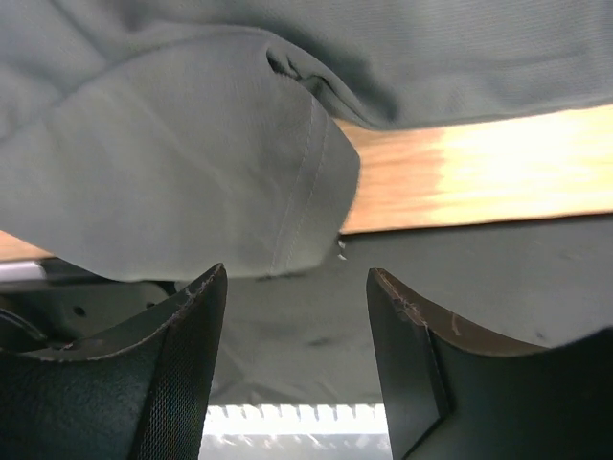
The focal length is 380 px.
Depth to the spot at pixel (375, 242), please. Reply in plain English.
17.0 cm from the camera.
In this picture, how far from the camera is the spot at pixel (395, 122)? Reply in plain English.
I'd say 14.8 cm.
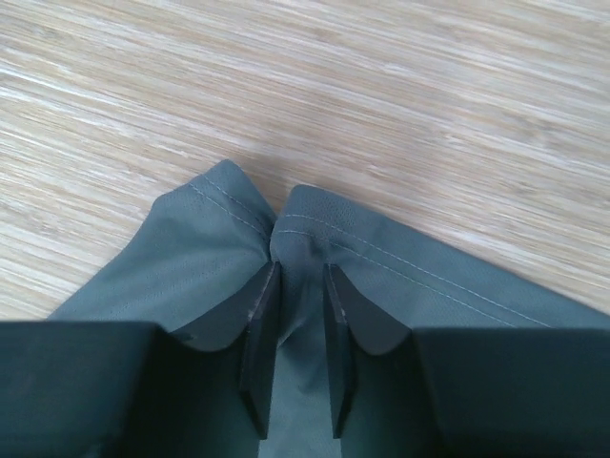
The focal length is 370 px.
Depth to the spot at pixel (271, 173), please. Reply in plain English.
17.0 cm from the camera.
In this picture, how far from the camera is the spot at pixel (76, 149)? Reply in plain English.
I'd say 17.7 cm.
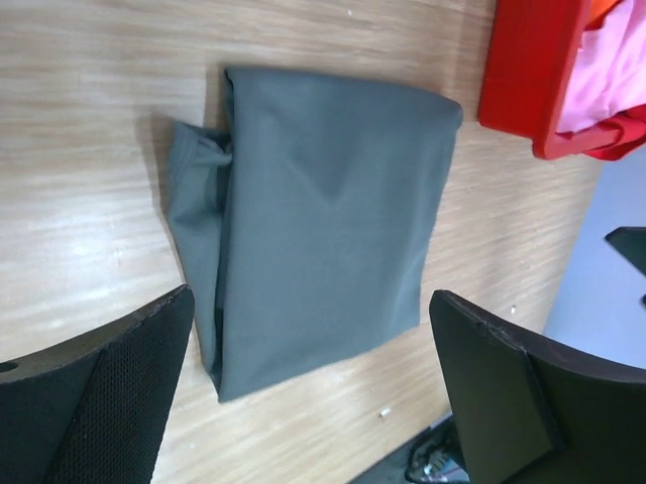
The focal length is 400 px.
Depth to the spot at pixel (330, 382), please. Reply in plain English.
39.1 cm from the camera.
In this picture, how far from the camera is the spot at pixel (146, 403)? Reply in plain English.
I'd say 10.6 cm.
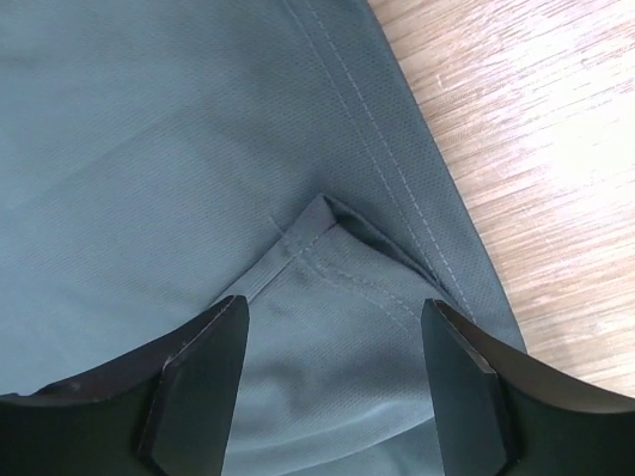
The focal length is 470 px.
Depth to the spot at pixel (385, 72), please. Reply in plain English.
14.6 cm from the camera.
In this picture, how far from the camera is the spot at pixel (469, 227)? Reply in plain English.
I'd say 16.3 cm.
